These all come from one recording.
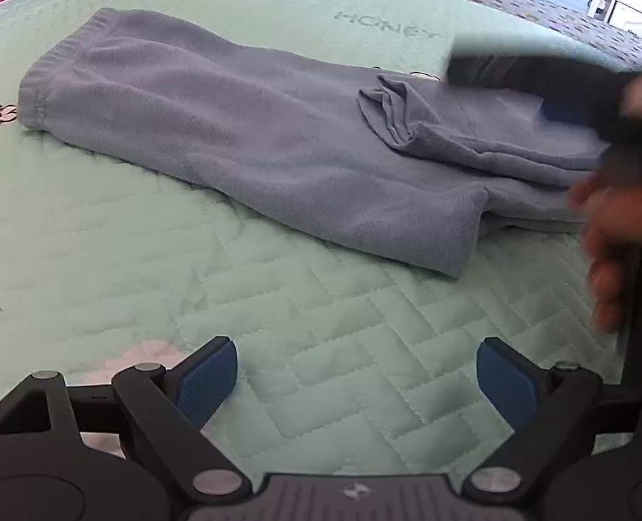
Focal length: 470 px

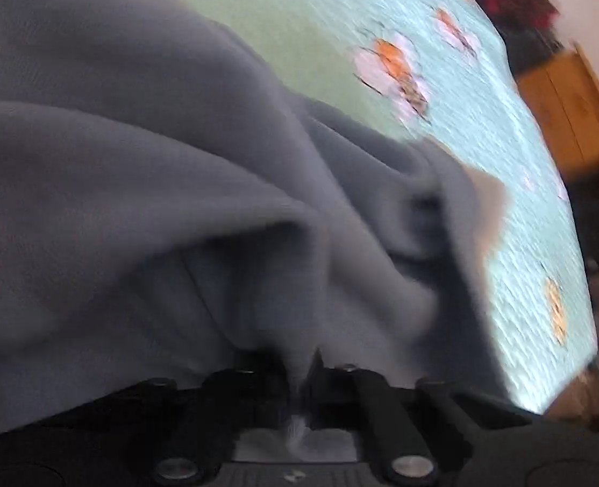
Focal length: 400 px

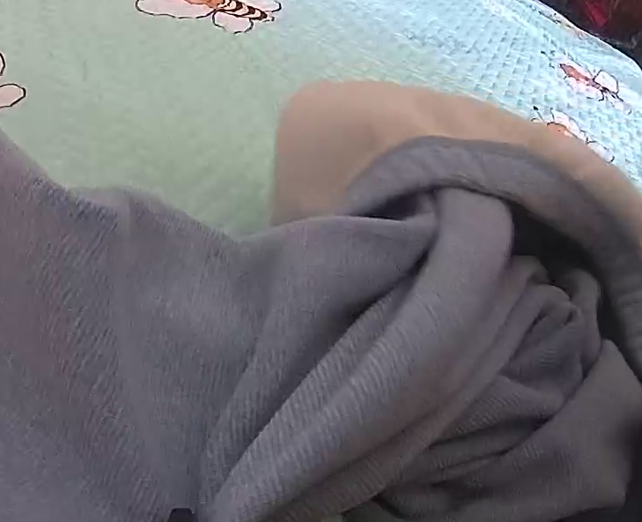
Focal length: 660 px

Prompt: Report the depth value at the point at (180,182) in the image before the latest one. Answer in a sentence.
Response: Along the camera's viewing axis, the point at (180,182) in the image before the latest one is 10.1 cm out.

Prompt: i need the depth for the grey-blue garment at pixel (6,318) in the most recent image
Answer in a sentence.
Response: The image puts the grey-blue garment at pixel (6,318) in the most recent image at a depth of 14.3 cm.

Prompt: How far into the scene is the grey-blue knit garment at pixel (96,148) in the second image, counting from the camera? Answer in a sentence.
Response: The camera is separated from the grey-blue knit garment at pixel (96,148) in the second image by 9.2 cm.

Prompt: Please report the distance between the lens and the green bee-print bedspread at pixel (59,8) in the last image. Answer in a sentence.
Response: The distance from the camera to the green bee-print bedspread at pixel (59,8) in the last image comes out to 49.6 cm.

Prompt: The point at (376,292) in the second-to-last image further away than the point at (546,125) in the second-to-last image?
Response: No.

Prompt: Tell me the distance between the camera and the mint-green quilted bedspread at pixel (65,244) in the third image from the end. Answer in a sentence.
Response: The mint-green quilted bedspread at pixel (65,244) in the third image from the end appears at a camera distance of 17.2 cm.

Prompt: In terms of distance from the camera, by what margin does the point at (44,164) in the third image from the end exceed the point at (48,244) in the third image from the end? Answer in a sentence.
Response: With the point at (48,244) in the third image from the end set to zero depth, the point at (44,164) in the third image from the end sits at 3.4 cm.

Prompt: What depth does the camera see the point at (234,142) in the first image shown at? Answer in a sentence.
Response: Relative to the camera, the point at (234,142) in the first image shown sits at a depth of 22.3 cm.

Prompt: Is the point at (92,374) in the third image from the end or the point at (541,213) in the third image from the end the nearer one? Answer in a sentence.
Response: Comparing the point at (92,374) in the third image from the end and the point at (541,213) in the third image from the end, the smaller distance from the camera belongs to the point at (92,374) in the third image from the end.

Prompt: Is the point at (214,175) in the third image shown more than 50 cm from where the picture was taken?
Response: No.

